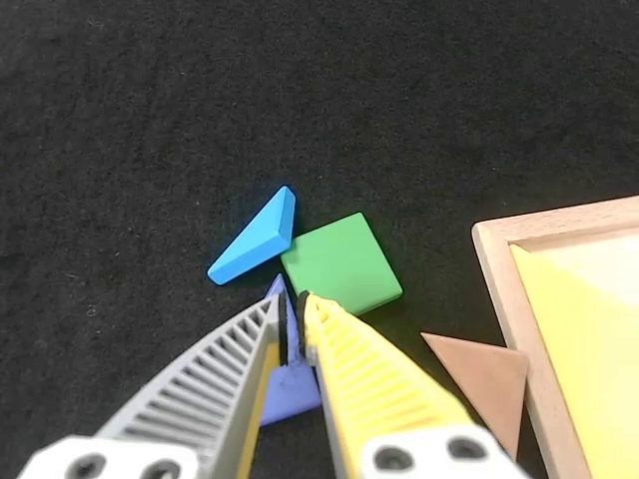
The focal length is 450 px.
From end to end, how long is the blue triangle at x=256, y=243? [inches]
The maximum extent of the blue triangle at x=256, y=243 is roughly 1.5 inches.
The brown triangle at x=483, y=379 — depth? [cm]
The brown triangle at x=483, y=379 appears at a camera distance of 15.5 centimeters.
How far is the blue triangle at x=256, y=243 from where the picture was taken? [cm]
The camera sees the blue triangle at x=256, y=243 at a depth of 16.4 centimeters.
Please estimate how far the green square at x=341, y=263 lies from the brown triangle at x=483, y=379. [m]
distance from the green square at x=341, y=263 to the brown triangle at x=483, y=379 is roughly 0.062 meters
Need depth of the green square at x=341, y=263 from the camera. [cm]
The green square at x=341, y=263 sits 16.7 centimeters from the camera.
